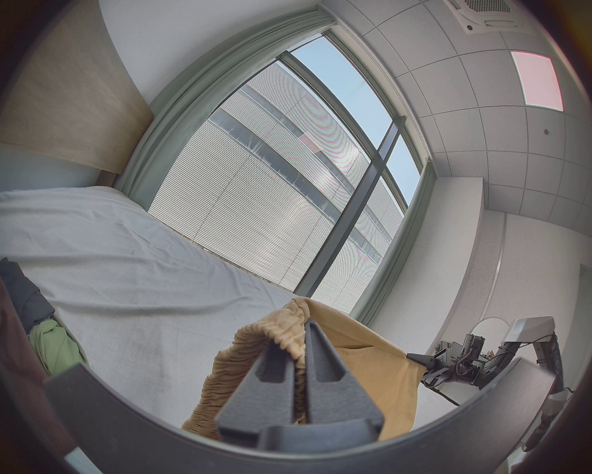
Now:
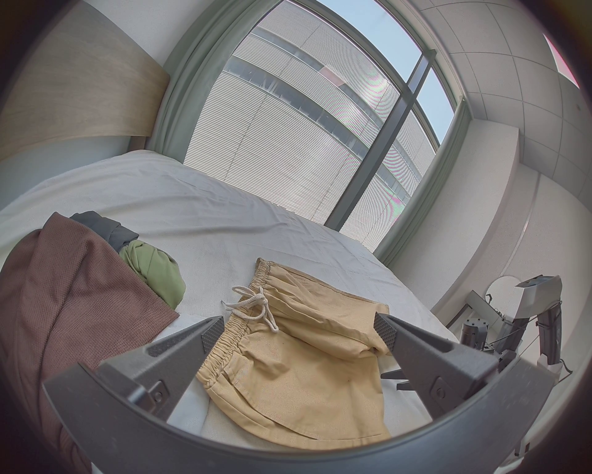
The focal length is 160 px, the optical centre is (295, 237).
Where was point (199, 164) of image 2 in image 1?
[167, 214]
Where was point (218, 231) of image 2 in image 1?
[156, 311]
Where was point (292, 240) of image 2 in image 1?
[253, 321]
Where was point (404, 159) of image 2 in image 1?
[374, 222]
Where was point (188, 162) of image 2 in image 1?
[153, 211]
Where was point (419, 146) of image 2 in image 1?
[390, 207]
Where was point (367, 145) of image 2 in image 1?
[339, 209]
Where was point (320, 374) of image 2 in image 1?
out of view
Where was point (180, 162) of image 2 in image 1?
[145, 209]
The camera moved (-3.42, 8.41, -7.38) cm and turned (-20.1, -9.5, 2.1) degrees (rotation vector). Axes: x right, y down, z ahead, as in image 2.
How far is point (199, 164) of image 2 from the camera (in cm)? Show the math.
Same point in image 1: (167, 214)
Lens distortion: too large to triangulate
Estimated depth ≈ 93.8 cm
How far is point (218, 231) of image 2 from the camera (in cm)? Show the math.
Same point in image 1: (156, 311)
Lens distortion: too large to triangulate
Estimated depth ≈ 43.0 cm
